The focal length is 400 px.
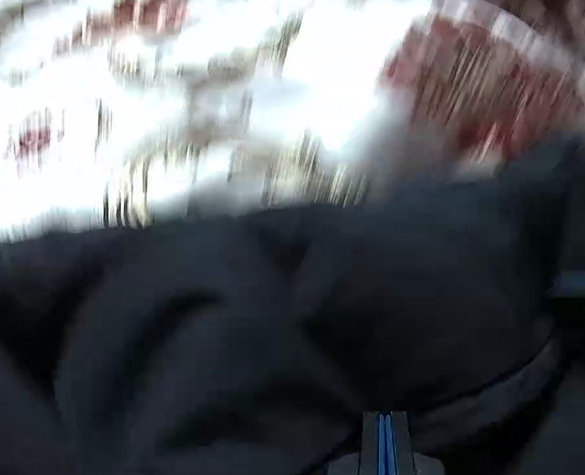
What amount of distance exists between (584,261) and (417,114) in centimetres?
12.2

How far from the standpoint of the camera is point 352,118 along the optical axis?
8.13 inches

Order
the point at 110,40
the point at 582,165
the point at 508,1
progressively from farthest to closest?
1. the point at 508,1
2. the point at 110,40
3. the point at 582,165

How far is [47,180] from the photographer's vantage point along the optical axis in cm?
15.3

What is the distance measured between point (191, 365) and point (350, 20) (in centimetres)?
23.0

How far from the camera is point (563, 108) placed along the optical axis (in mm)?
235

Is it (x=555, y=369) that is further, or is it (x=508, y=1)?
(x=508, y=1)

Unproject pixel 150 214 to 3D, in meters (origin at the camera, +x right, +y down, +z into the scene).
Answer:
(-0.058, -0.011, 0.159)

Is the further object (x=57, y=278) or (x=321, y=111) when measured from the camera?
(x=321, y=111)

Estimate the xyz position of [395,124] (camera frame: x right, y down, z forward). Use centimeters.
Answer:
(5.3, -6.4, 21.1)

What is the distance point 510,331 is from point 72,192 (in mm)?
184

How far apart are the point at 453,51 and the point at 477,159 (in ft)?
0.273

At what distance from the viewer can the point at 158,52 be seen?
0.690 ft

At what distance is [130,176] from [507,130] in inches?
8.47

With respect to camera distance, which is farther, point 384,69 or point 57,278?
point 384,69

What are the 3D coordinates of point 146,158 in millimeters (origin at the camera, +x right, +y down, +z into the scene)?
(-66, -37, 171)

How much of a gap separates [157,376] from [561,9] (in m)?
1.066

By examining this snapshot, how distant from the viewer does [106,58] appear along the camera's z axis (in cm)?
20.4

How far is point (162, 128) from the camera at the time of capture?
18.0cm

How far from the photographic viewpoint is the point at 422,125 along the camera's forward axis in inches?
8.44

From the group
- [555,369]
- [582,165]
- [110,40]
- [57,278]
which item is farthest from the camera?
[110,40]

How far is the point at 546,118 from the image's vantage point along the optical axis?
0.757 feet

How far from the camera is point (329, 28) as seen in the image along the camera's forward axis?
23.1 cm
